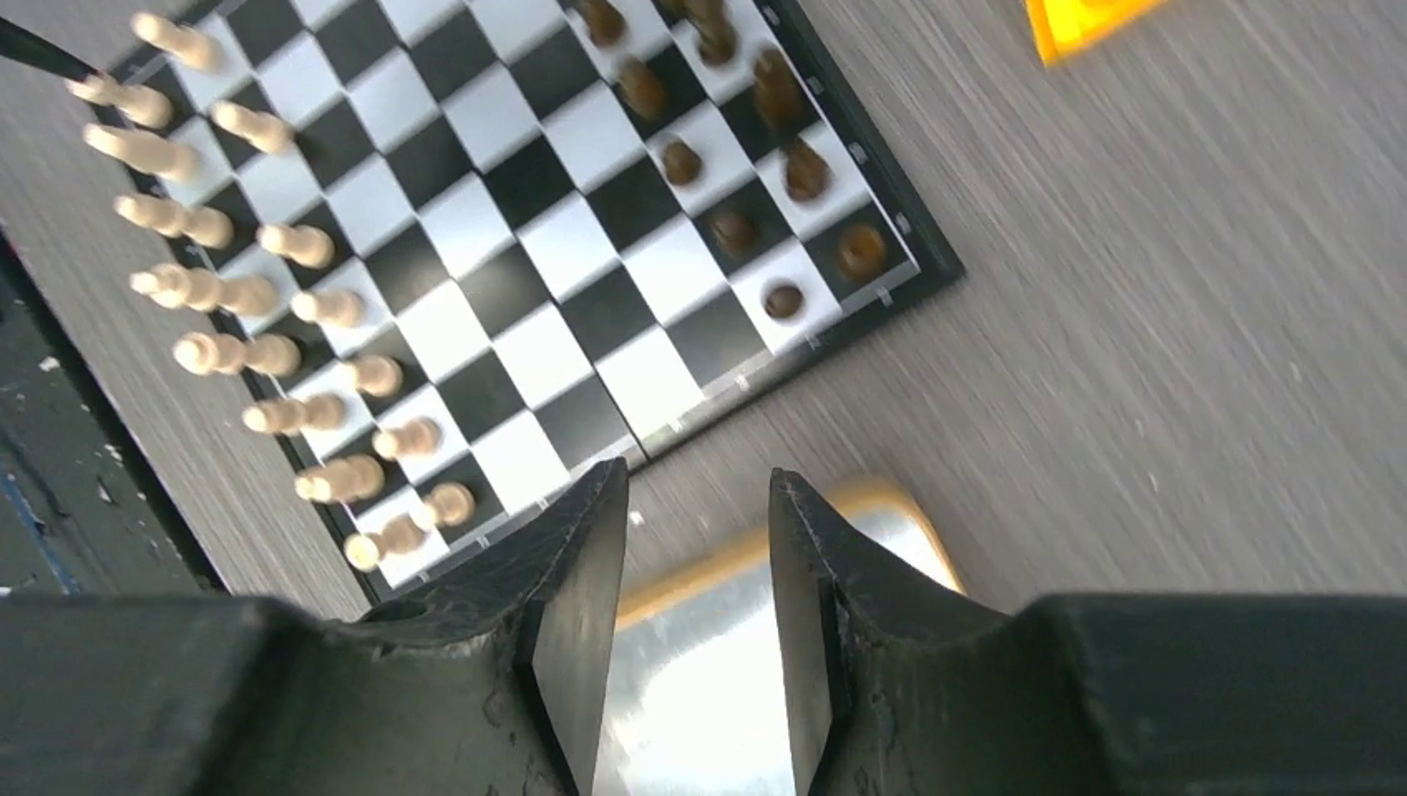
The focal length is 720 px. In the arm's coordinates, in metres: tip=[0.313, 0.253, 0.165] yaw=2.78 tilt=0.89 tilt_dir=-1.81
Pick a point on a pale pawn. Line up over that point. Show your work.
Pale pawn: pixel (173, 37)
Going straight down, the gripper lands at: (750, 441)
Gap right in the picture ~ -0.237 m
Gap up in the picture ~ 0.166 m
Picture right, in the arm's axes = (cos(yaw), sin(yaw)) = (cos(2.78), sin(2.78)) = (-0.935, 0.354)
Picture up, in the arm's axes = (-sin(yaw), cos(yaw)) = (-0.354, -0.935)
Move = gap right * picture right + gap up * picture up = -0.237 * (-0.935, 0.354) + 0.166 * (-0.354, -0.935) = (0.163, -0.239) m
Target = tip + move = (0.313, 0.253) + (0.163, -0.239) = (0.476, 0.014) m
Distance to move = sqrt(0.163**2 + (-0.239)**2) = 0.289 m
Lined up before the move (within 0.02 m)? 0.289 >= 0.02, so no
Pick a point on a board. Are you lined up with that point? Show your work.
Board: pixel (573, 327)
Going straight down, the gripper lands at: (750, 441)
Gap right in the picture ~ -0.071 m
Gap up in the picture ~ 0.047 m
Picture right, in the arm's axes = (cos(yaw), sin(yaw)) = (cos(2.78), sin(2.78)) = (-0.935, 0.354)
Picture up, in the arm's axes = (-sin(yaw), cos(yaw)) = (-0.354, -0.935)
Move = gap right * picture right + gap up * picture up = -0.071 * (-0.935, 0.354) + 0.047 * (-0.354, -0.935) = (0.050, -0.069) m
Target = tip + move = (0.313, 0.253) + (0.050, -0.069) = (0.363, 0.184) m
Distance to move = sqrt(0.050**2 + (-0.069)**2) = 0.085 m
Lined up (within 0.02 m)? 0.085 >= 0.02, so no
